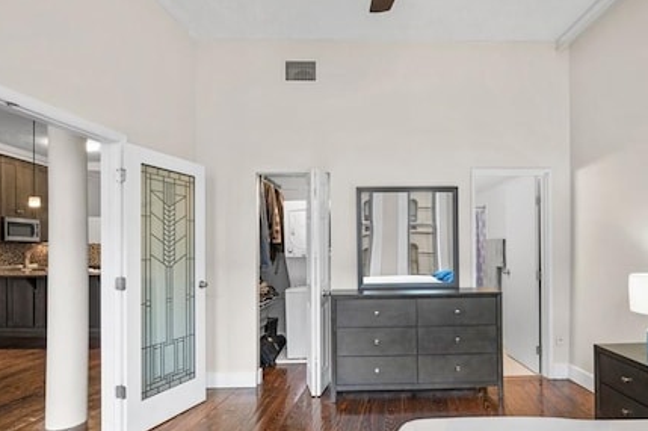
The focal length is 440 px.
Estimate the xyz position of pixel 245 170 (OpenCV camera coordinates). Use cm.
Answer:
(-73, -42, 429)

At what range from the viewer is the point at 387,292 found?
3829 mm

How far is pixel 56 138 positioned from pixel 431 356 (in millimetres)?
3311

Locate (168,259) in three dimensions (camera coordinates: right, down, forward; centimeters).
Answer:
(-121, 35, 356)

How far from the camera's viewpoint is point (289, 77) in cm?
433

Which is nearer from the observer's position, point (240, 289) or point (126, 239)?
point (126, 239)

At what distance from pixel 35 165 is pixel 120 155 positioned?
5.55 metres

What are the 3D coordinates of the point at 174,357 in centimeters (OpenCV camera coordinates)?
(-118, 113, 354)

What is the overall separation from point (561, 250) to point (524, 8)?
216 cm

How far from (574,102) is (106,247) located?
4127mm

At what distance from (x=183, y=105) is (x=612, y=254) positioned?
3869 millimetres

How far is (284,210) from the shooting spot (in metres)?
5.71

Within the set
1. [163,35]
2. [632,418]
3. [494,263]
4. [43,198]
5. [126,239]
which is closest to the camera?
[632,418]

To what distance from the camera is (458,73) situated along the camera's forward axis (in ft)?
13.9

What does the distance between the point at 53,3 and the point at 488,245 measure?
4483 mm

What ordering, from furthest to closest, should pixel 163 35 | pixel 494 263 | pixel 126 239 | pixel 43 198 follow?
1. pixel 43 198
2. pixel 494 263
3. pixel 163 35
4. pixel 126 239

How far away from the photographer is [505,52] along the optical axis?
4.22m

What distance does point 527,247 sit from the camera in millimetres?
4266

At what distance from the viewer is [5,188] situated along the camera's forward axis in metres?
7.05

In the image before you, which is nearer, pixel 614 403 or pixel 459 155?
pixel 614 403

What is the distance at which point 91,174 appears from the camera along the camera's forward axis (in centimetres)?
787

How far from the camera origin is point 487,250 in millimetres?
5119

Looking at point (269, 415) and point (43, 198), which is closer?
point (269, 415)
